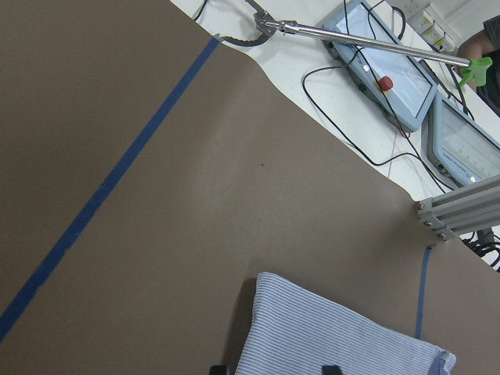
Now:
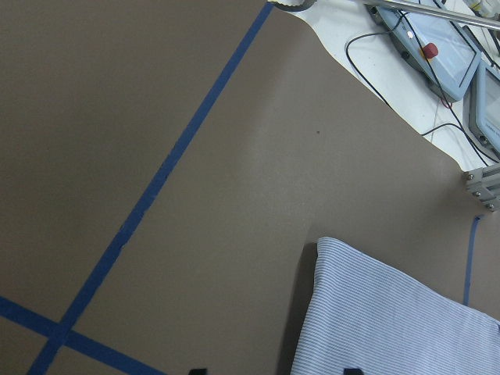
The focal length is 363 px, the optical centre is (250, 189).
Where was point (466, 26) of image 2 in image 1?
[422, 61]
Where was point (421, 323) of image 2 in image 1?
[370, 358]
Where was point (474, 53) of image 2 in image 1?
[430, 85]
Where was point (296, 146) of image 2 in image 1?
[238, 179]
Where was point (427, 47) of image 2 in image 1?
[382, 80]
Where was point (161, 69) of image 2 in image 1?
[94, 103]
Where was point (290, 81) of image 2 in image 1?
[233, 115]
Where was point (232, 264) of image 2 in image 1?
[162, 304]
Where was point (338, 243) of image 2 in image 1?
[277, 278]
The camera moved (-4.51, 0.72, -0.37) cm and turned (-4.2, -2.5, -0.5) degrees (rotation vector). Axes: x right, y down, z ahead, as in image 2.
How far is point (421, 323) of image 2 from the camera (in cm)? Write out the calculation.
Same point in image 1: (370, 358)
Lens distortion: small
Corrected for the turn = (370, 358) rotated by (4.2, 2.5, 0.5) degrees = (382, 330)
Disparity in x = 382 - 421 = -39 px
Pixels from centre = 382 - 250 = 132 px
Depth = (focal length * move right - pixels from centre * move ahead) / disparity = (363 * (-4.51) - 132 * (-0.37)) / (-39) = (-1637.13 - (-48.84)) / (-39) = -1588.29 / (-39) = 40.7 cm
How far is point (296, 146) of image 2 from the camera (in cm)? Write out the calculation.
Same point in image 1: (238, 179)
Lens distortion: small
Corrected for the turn = (238, 179) rotated by (4.2, 2.5, 0.5) degrees = (254, 152)
Disparity in x = 254 - 296 = -42 px
Pixels from centre = 254 - 250 = 4 px
Depth = (focal length * move right - pixels from centre * move ahead) / disparity = (363 * (-4.51) - 4 * (-0.37)) / (-42) = (-1637.13 - (-1.48)) / (-42) = -1635.65 / (-42) = 38.9 cm
